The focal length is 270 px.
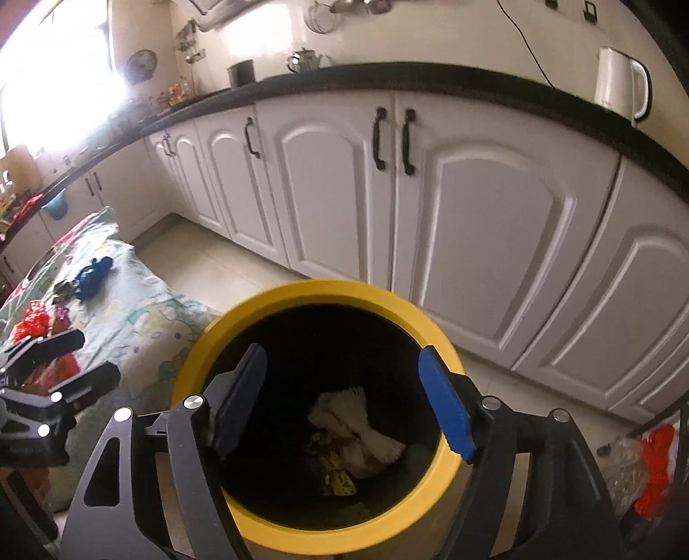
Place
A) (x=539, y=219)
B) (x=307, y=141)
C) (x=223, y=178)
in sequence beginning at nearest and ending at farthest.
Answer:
(x=539, y=219), (x=307, y=141), (x=223, y=178)

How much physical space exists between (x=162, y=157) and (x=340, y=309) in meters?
1.47

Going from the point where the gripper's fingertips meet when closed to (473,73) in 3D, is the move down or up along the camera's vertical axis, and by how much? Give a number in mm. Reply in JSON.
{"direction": "up", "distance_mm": 335}

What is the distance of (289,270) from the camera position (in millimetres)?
1078

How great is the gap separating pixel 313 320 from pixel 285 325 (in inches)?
1.34

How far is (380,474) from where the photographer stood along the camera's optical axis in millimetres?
305

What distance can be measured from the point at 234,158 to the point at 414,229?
619 mm

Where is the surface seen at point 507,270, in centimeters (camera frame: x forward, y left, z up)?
(44.2, -31.9, 2.4)

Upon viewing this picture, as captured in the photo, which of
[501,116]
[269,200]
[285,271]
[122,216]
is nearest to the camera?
[501,116]

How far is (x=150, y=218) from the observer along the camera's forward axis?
138.4 centimetres

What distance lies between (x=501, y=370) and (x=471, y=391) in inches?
29.63

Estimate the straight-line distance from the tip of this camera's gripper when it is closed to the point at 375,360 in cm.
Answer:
19.9

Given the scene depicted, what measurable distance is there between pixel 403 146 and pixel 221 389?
0.45 meters

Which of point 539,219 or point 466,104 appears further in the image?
point 539,219

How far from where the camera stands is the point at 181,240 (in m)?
1.38

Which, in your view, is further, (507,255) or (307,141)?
(307,141)

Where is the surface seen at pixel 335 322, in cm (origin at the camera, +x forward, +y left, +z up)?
(30.6, 0.8, -4.5)

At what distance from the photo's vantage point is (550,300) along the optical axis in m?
0.41

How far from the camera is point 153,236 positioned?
1439mm

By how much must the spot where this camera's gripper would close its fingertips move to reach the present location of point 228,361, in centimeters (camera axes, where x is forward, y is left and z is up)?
(13.4, 12.7, -5.0)

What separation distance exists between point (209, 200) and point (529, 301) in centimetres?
121.2

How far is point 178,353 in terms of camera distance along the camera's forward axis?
0.707 ft

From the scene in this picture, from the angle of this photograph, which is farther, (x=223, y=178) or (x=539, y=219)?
(x=223, y=178)

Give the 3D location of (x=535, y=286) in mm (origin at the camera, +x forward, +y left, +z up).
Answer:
(417, -377, -7)

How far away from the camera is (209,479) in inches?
1.75

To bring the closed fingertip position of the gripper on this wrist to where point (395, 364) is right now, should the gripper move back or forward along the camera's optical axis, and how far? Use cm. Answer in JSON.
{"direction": "forward", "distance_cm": 16.1}

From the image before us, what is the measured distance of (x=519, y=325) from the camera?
1.609ft
